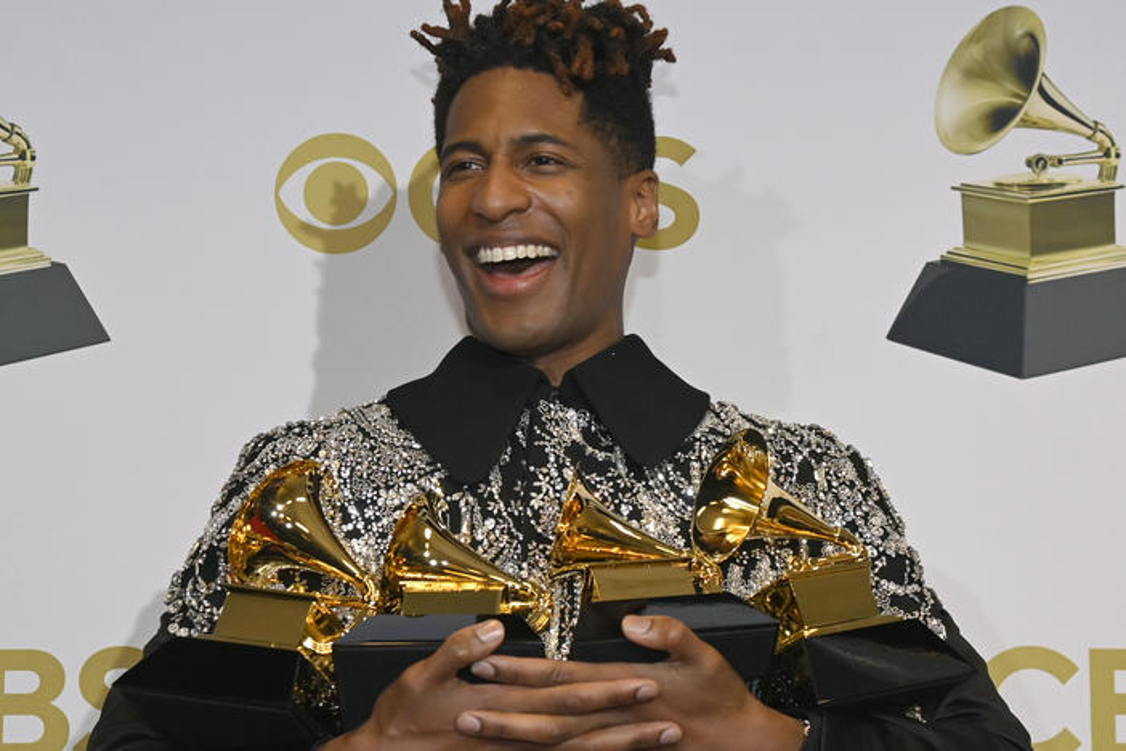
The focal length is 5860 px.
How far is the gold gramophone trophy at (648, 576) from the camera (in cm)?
377.1
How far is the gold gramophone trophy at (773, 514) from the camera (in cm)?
385.9
